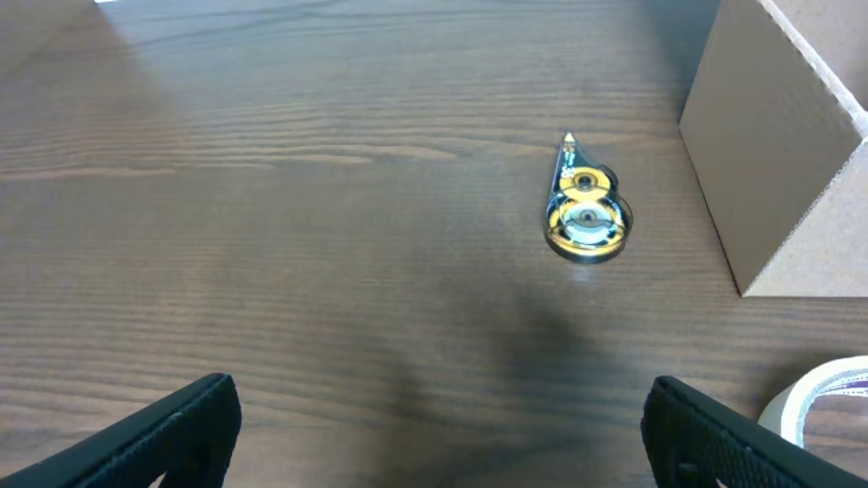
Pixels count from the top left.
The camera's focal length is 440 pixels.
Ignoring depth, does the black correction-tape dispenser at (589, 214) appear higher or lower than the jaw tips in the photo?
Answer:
higher
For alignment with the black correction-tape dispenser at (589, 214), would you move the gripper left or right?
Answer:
right
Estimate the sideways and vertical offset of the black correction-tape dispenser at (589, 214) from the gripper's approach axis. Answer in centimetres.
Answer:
8.5cm to the right and 2.1cm down
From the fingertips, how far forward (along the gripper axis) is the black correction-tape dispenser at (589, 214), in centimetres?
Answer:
15.7cm
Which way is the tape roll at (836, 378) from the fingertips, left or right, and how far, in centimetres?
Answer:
15.5cm to the right
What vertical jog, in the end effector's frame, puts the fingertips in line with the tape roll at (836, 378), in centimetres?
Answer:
4.9cm down
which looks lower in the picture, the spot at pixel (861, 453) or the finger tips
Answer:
the spot at pixel (861, 453)
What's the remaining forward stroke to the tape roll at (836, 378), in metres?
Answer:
0.058m
